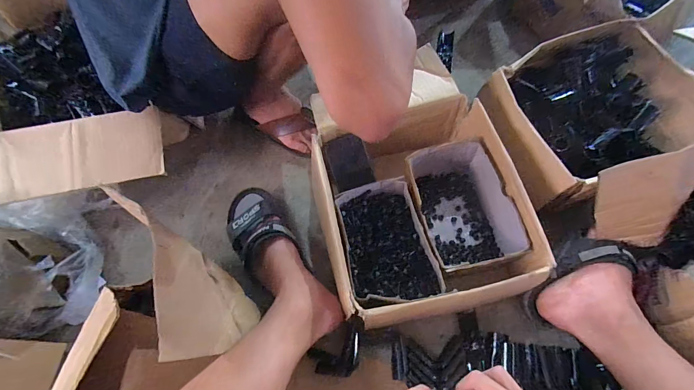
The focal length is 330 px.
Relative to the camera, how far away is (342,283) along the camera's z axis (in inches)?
18.90

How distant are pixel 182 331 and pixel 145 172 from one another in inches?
13.57

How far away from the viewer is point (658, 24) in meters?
0.702

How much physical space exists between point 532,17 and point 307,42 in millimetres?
801

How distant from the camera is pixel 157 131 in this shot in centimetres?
61.9

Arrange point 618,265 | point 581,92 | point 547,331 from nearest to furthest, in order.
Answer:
point 618,265
point 547,331
point 581,92

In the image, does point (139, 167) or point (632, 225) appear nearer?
point (632, 225)

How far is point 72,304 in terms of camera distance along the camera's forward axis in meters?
0.569

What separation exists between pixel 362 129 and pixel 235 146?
0.525m

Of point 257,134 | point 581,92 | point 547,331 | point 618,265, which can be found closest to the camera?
point 618,265

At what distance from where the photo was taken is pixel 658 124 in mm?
628

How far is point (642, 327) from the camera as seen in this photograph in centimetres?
44.7

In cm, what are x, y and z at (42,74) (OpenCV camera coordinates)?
(-57.4, -22.7, 63.0)

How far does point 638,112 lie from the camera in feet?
1.923

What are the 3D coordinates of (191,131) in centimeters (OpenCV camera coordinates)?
(-34.3, -14.1, 73.9)

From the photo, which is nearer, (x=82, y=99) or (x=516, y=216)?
(x=516, y=216)

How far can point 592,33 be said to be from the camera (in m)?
0.648

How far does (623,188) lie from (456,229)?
0.247 m

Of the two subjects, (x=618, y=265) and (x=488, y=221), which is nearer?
(x=618, y=265)

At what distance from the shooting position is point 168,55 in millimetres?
476

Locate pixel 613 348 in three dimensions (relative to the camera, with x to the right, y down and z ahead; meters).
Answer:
(0.363, 0.210, 0.456)

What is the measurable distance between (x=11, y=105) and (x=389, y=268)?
75.0 cm

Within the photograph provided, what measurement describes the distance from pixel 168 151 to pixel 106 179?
0.144m
